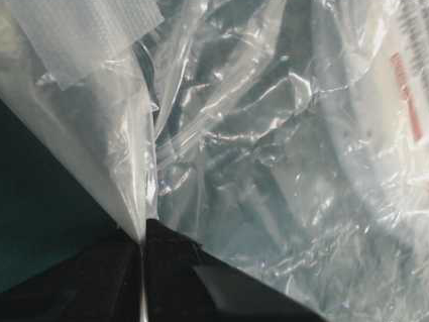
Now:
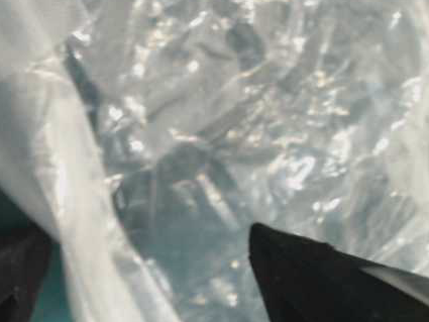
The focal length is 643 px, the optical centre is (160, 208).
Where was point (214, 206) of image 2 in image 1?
[256, 209]
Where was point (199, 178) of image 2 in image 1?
[244, 181]
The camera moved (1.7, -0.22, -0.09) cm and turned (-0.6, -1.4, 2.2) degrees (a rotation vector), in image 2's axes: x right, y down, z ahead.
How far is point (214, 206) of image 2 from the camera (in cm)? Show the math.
In image 1: (256, 209)
Lens distortion: small
Without the rotation = (256, 209) rotated by (0.6, 1.4, -2.2) degrees = (272, 198)
Disparity in x = 272 - 214 = 58 px
Pixels from centre = 272 - 160 = 112 px
Depth = (focal length * move right - pixels from centre * move ahead) / disparity = (643 * 1.7 - 112 * (-0.09)) / 58 = (1093.1 - (-10.08)) / 58 = 1103.18 / 58 = 19.0 cm
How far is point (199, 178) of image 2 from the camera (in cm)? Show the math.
In image 1: (244, 181)
Lens distortion: small
Without the rotation = (244, 181) rotated by (0.6, 1.4, -2.2) degrees = (259, 171)
Disparity in x = 259 - 199 = 60 px
Pixels from centre = 259 - 160 = 99 px
Depth = (focal length * move right - pixels from centre * move ahead) / disparity = (643 * 1.7 - 99 * (-0.09)) / 60 = (1093.1 - (-8.91)) / 60 = 1102.01 / 60 = 18.4 cm
